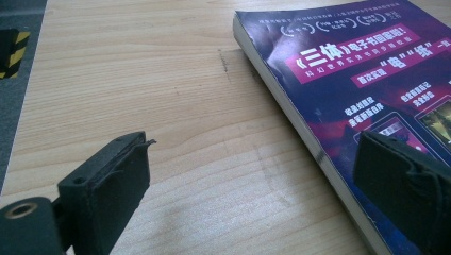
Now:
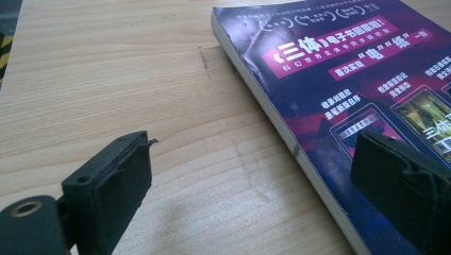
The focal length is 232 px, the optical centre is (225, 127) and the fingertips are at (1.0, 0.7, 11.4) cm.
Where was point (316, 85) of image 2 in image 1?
[339, 92]
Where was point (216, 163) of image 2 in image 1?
[237, 165]
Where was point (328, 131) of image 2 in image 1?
[352, 139]
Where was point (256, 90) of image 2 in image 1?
[279, 95]
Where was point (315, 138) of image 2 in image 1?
[339, 145]
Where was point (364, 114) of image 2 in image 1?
[387, 122]
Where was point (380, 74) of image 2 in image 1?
[403, 83]
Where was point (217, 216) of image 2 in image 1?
[239, 218]
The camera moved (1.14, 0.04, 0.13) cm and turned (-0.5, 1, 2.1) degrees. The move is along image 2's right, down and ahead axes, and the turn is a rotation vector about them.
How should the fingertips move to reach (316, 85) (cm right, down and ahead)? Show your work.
In image 1: (339, 92)
Lens distortion: small
Without the rotation = (339, 92) rotated by (0.5, -1, -2.1) degrees = (333, 86)
Disparity in x = 333 − 316 = 17 px
Pixels from centre = 333 − 225 = 108 px
Depth = (focal length × move right − pixels from centre × move ahead) / disparity = (232 × 1.14 − 108 × 0.13) / 17 = (264.48 − 14.04) / 17 = 250.44 / 17 = 14.7 cm
Right of the camera = (x − centre x) × depth / focal length = (316 − 225) × 14.7 / 232 = 5.8 cm
Down from the camera = (y − centre y) × depth / focal length = (85 − 127) × 14.7 / 232 = -2.7 cm
Offset = (right, down, depth) − fingertips = (5.8, -2.7, 14.7) − (1.0, 0.7, 11.4) = (4.8, -3.4, 3.3) cm
Between the fingers? no
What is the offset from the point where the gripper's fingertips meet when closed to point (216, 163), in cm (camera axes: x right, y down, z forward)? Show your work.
In image 1: (237, 165)
Lens distortion: small
Without the rotation = (237, 165) rotated by (0.5, -1, -2.1) degrees = (234, 163)
Disparity in x = 234 − 216 = 18 px
Pixels from centre = 234 − 225 = 9 px
Depth = (focal length × move right − pixels from centre × move ahead) / disparity = (232 × 1.14 − 9 × 0.13) / 18 = (264.48 − 1.17) / 18 = 263.31 / 18 = 14.6 cm
Right of the camera = (x − centre x) × depth / focal length = (216 − 225) × 14.6 / 232 = -0.6 cm
Down from the camera = (y − centre y) × depth / focal length = (163 − 127) × 14.6 / 232 = 2.3 cm
Offset = (right, down, depth) − fingertips = (-0.6, 2.3, 14.6) − (1.0, 0.7, 11.4) = (-1.6, 1.6, 3.2) cm
Between the fingers? no
